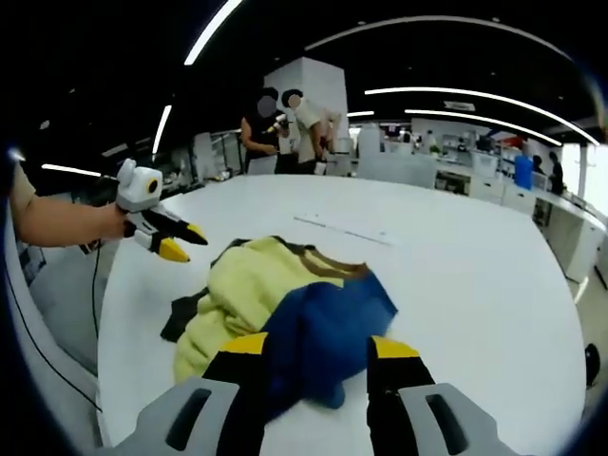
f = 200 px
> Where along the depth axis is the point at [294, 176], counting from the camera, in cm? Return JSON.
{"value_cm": 122.9}
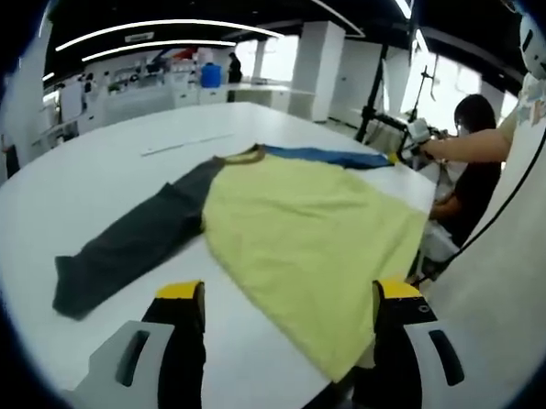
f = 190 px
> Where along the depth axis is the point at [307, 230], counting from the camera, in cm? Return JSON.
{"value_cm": 27.4}
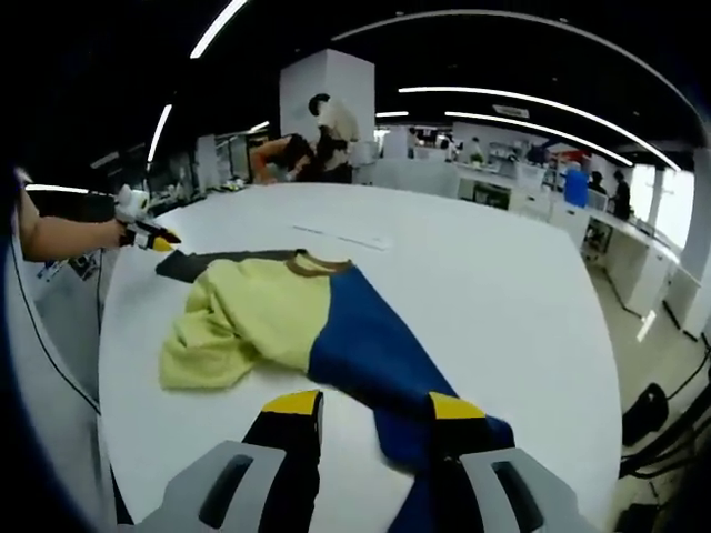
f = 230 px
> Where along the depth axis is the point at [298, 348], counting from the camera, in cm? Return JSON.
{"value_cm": 21.3}
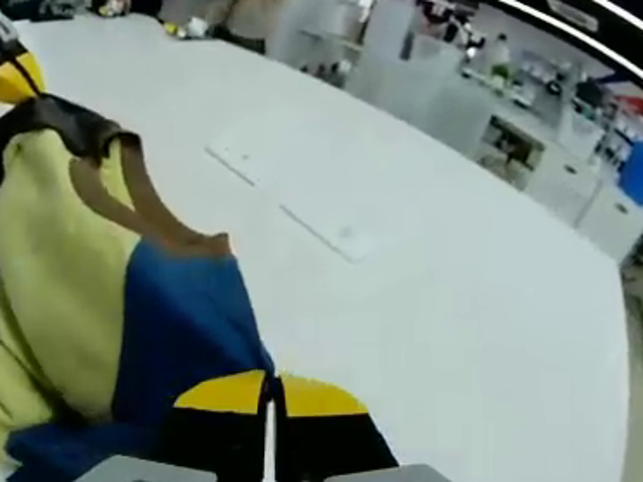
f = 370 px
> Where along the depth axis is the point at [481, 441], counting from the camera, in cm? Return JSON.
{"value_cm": 26.3}
